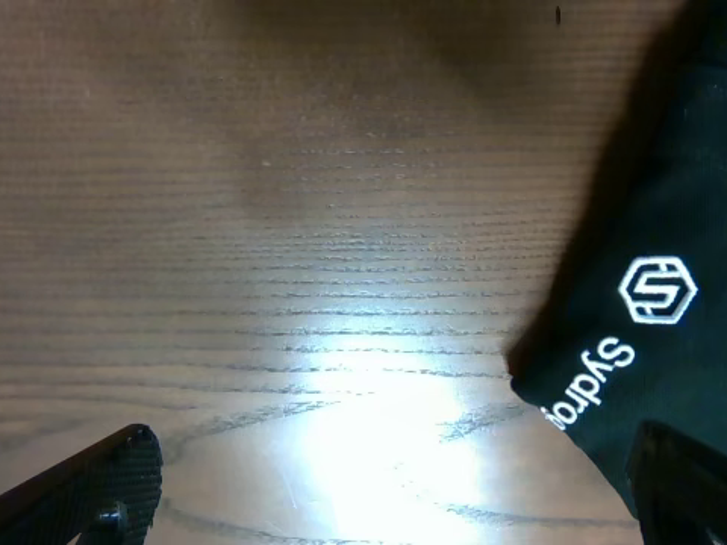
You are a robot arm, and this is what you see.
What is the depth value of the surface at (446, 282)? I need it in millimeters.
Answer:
193 millimeters
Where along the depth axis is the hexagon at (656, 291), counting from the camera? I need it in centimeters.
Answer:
15.3 centimeters
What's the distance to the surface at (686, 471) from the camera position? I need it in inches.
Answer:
2.6 inches
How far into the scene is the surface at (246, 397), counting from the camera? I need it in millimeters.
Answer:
204 millimeters
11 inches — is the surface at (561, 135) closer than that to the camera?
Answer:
Yes
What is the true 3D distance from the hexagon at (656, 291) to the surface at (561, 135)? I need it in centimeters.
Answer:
6.5 centimeters
